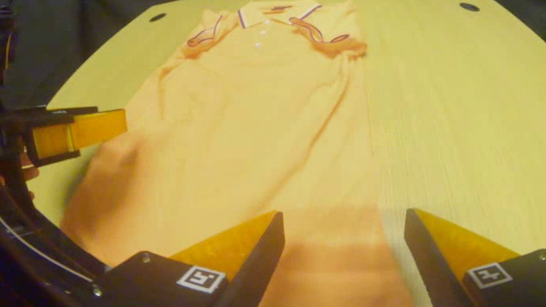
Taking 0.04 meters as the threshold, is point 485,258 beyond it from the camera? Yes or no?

Yes

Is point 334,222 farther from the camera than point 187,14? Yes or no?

No

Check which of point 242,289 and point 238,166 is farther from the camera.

point 238,166

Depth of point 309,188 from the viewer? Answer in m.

0.232

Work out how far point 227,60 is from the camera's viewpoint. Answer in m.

0.368

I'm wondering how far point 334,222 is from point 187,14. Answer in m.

0.625

